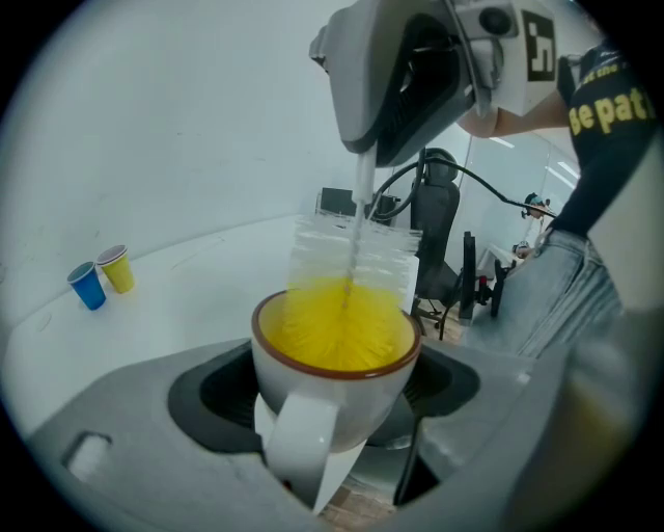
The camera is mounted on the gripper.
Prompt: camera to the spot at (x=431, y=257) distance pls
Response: 31.5 in

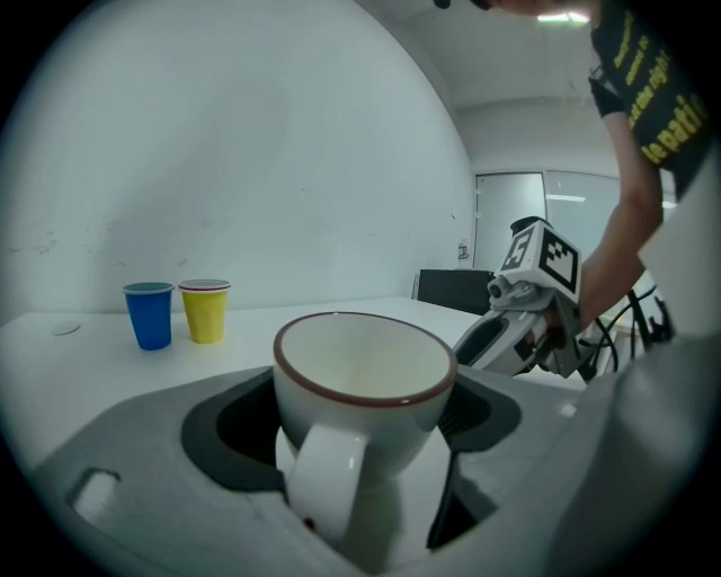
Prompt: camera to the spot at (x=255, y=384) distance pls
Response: 2.5 in

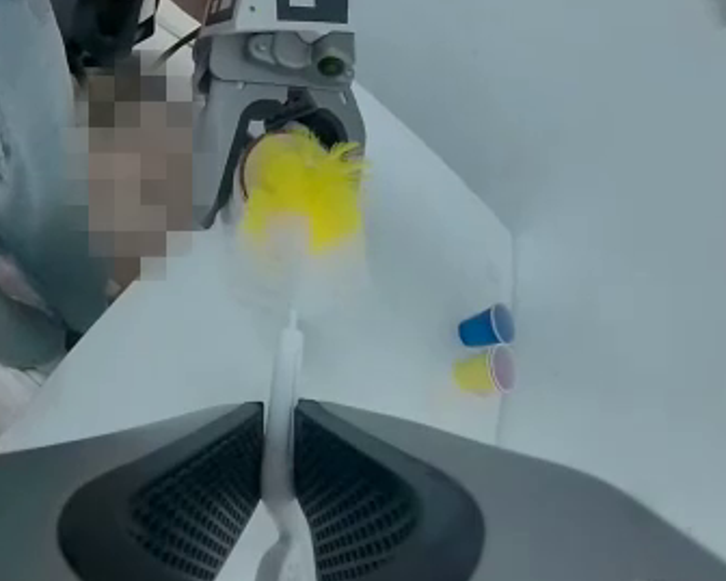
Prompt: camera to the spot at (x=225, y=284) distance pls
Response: 14.0 in

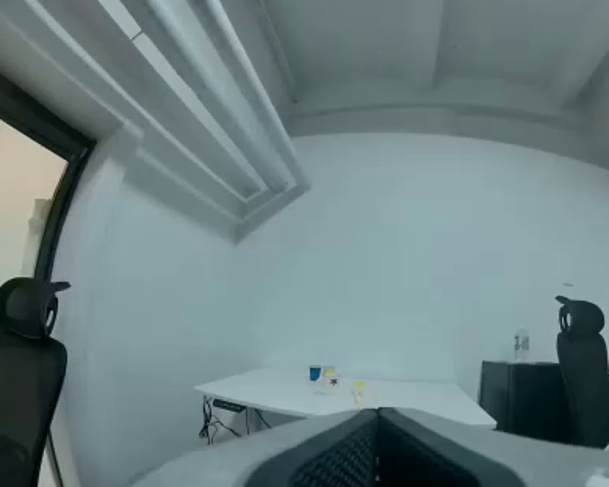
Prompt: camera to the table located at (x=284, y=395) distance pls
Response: 35.3 in

